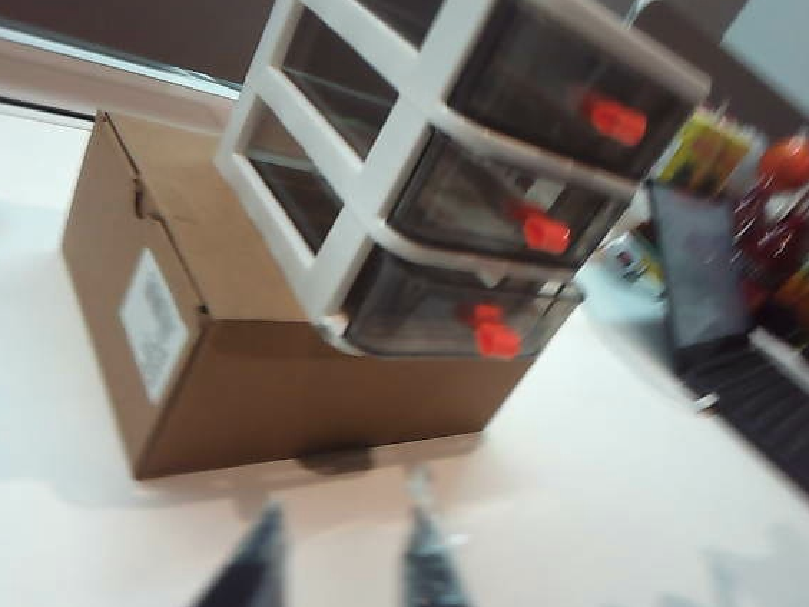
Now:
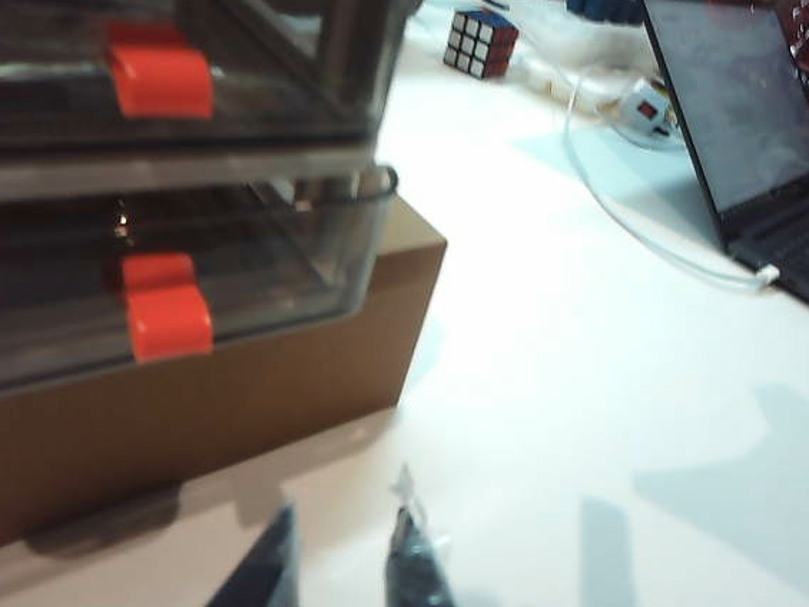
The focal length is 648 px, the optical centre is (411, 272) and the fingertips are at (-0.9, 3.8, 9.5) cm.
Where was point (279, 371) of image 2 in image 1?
[447, 387]
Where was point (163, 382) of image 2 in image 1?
[393, 377]
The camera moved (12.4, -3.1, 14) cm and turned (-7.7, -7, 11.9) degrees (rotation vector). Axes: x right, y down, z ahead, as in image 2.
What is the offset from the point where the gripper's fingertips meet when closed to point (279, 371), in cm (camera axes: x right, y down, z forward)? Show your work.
Match in image 1: (447, 387)
Lens distortion: small
Corrected for the turn = (447, 387) rotated by (7.7, 7, -11.9) degrees = (540, 282)
Parallax in x = 540 - 279 = 261 px
Pixels from centre = 540 - 411 = 129 px
Depth = (focal length × move right - pixels from centre × move ahead) / parallax = (648 × 12.4 - 129 × 14) / 261 = (8035.2 - 1806) / 261 = 6229.2 / 261 = 23.9 cm
Right of the camera = (x - centre x) × depth / focal length = (279 - 411) × 23.9 / 648 = -4.9 cm
Down from the camera = (y - centre y) × depth / focal length = (371 - 272) × 23.9 / 648 = 3.7 cm
From the fingertips = (right, down, depth) - fingertips = (-4.9, 3.7, 23.9) - (-0.9, 3.8, 9.5) = (-4.0, -0.1, 14.4) cm
Between the fingers? no
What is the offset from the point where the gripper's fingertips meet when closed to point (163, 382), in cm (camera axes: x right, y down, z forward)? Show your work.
Match in image 1: (393, 377)
Lens distortion: small
Corrected for the turn = (393, 377) rotated by (7.7, 7, -11.9) degrees = (485, 283)
Parallax in x = 485 - 163 = 322 px
Pixels from centre = 485 - 411 = 74 px
Depth = (focal length × move right - pixels from centre × move ahead) / parallax = (648 × 12.4 - 74 × 14) / 322 = (8035.2 - 1036) / 322 = 6999.2 / 322 = 21.7 cm
Right of the camera = (x - centre x) × depth / focal length = (163 - 411) × 21.7 / 648 = -8.3 cm
Down from the camera = (y - centre y) × depth / focal length = (382 - 272) × 21.7 / 648 = 3.7 cm
From the fingertips = (right, down, depth) - fingertips = (-8.3, 3.7, 21.7) - (-0.9, 3.8, 9.5) = (-7.4, -0.1, 12.2) cm
Between the fingers? no
